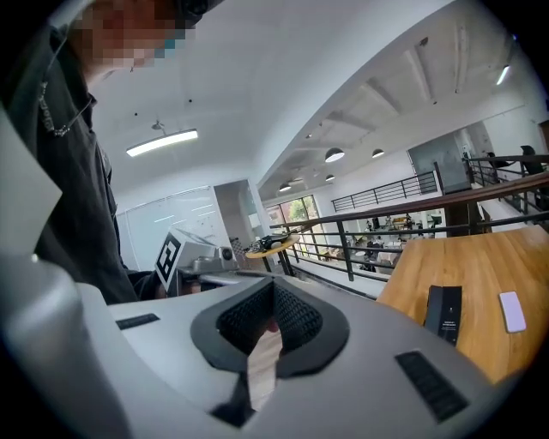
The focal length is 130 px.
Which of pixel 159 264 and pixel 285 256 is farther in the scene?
pixel 285 256

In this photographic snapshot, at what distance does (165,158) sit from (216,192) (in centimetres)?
159.1

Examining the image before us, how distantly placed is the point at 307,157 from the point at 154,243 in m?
5.96

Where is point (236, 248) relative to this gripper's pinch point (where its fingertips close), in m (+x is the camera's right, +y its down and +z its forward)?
(-1.416, 1.115, 4.483)

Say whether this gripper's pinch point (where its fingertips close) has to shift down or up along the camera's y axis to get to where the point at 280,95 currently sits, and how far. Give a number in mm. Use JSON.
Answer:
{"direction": "up", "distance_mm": 1895}

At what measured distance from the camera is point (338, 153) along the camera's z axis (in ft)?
9.37

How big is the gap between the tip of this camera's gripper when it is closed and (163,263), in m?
0.14

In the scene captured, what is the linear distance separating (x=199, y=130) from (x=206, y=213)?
6.266ft

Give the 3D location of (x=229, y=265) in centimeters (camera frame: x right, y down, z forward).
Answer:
(-6.5, 7.0, 17.4)

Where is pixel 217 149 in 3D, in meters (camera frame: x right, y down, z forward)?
(-1.490, -1.731, 2.987)

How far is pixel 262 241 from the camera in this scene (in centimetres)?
213.9

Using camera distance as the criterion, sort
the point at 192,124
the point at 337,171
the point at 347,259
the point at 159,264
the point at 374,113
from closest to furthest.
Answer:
the point at 159,264 < the point at 347,259 < the point at 192,124 < the point at 374,113 < the point at 337,171

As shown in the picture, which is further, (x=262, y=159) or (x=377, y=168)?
(x=377, y=168)

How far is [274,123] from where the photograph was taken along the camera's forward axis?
1.96 m

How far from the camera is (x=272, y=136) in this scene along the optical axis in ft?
7.00

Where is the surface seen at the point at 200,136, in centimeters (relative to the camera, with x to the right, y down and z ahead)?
(-176.5, -188.5, 254.0)

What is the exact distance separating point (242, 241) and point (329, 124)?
5203 millimetres

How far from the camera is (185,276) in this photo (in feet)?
0.42

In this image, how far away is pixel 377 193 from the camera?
17.248 feet

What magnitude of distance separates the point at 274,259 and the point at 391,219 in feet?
20.33

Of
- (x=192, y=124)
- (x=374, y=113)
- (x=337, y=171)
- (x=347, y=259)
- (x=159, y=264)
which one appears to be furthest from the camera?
(x=337, y=171)

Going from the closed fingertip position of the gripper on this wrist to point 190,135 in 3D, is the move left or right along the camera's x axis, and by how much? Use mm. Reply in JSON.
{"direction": "left", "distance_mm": 1332}

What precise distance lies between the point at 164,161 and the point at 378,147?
25.038ft

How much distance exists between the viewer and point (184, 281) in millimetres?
127

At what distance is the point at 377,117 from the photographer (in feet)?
10.85

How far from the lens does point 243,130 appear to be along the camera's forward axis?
9.451 ft

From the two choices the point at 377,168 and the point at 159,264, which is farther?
the point at 377,168
